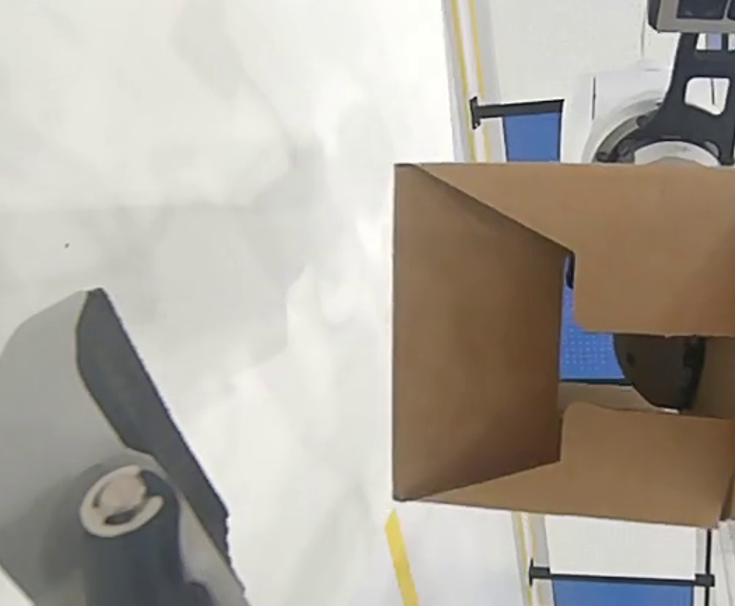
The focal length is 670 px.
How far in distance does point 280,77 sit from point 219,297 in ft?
0.43

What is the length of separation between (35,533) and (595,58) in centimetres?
306.8

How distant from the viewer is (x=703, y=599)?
11.080 feet

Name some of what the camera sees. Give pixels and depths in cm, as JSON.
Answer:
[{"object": "carton", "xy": [486, 346], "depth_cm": 15.9}]

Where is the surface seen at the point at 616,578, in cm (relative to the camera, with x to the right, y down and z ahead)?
(137.0, 155.2, 352.4)

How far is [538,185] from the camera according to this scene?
0.14 m

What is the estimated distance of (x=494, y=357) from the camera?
0.16m

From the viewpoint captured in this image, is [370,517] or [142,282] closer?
[142,282]

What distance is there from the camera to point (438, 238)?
0.513 feet

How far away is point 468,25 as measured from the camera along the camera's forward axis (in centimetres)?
296.2

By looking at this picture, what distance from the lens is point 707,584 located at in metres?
3.34

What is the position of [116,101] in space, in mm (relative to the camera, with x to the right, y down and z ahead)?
(-91, -74, 270)

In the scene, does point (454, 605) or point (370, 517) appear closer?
point (370, 517)

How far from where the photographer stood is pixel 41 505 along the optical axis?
0.08m

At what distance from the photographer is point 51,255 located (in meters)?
0.24

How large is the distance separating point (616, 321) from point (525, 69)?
304.6 centimetres

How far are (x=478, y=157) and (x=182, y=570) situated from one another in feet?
10.70

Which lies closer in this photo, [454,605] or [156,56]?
[156,56]
